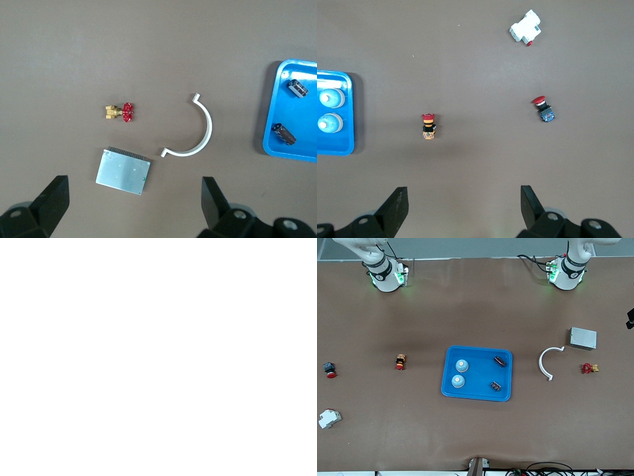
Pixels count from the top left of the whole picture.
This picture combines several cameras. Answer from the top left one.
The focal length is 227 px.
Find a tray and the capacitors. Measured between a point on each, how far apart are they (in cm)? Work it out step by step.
Tray: at (310, 119), depth: about 62.5 cm
Capacitors: at (297, 87), depth: about 58.5 cm
Difference across the image: about 10.8 cm
Depth difference = 62.5 - 58.5 = 4.0 cm
Total distance = sqrt(difference across the image^2 + depth difference^2) = sqrt(10.8^2 + 4.0^2) = 11.5 cm
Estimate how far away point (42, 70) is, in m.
0.63
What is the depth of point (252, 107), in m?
0.63
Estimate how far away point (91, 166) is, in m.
0.65
